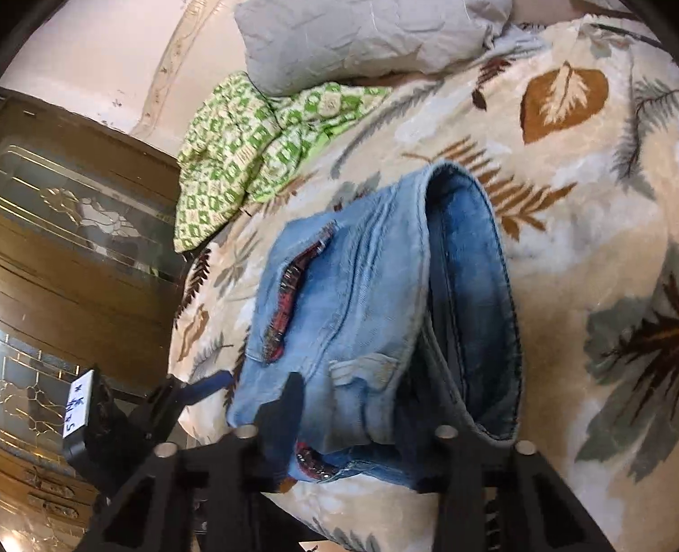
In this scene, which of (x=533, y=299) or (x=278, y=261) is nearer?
(x=533, y=299)

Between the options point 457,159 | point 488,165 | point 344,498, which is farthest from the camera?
point 457,159

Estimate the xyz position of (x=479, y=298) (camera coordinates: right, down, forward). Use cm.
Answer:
(8.6, 1.2, 15.4)

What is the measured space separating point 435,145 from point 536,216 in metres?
0.152

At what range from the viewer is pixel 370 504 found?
156 millimetres

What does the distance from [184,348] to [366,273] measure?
0.574 metres

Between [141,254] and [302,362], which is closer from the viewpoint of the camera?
[302,362]

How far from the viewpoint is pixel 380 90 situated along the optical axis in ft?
1.305

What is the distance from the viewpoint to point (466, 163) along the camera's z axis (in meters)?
0.232

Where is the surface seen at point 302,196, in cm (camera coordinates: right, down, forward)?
(-5.9, -13.0, 43.6)

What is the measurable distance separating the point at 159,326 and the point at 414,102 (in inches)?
44.99

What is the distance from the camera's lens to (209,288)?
58.5 centimetres

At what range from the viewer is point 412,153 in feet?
0.953

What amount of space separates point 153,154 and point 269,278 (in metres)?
1.250

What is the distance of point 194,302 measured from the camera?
62.1cm

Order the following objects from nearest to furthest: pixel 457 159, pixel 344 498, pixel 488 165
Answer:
pixel 344 498 → pixel 488 165 → pixel 457 159

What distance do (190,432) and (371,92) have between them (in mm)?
757

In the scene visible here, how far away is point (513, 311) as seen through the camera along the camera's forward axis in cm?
13.8

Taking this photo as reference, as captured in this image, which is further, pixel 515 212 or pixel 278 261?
pixel 278 261

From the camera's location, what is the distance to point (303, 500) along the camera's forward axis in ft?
0.653

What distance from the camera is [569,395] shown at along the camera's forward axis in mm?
102

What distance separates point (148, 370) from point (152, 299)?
11.53 inches

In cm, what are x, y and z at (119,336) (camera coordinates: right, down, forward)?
(-86.3, 20.8, 80.3)
